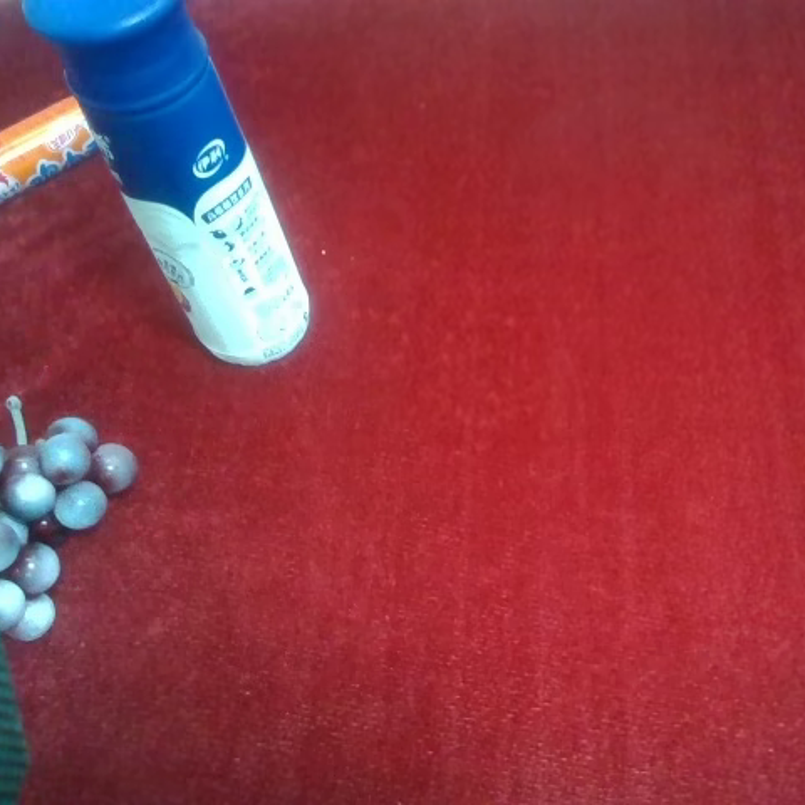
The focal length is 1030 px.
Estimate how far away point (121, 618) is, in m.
0.39
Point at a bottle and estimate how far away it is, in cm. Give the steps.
Pixel: (198, 202)
Endpoints: (122, 195), (242, 131)
Apparent span = sqrt((242 - 122)^2 + (195 - 131)^2) = 136 px
Real span ≈ 4.9 cm
Depth = focal length * real span / apparent span = 1030 * 4.9 / 136 = 37.1 cm
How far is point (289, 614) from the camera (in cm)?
39.2
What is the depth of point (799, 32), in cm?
55.7
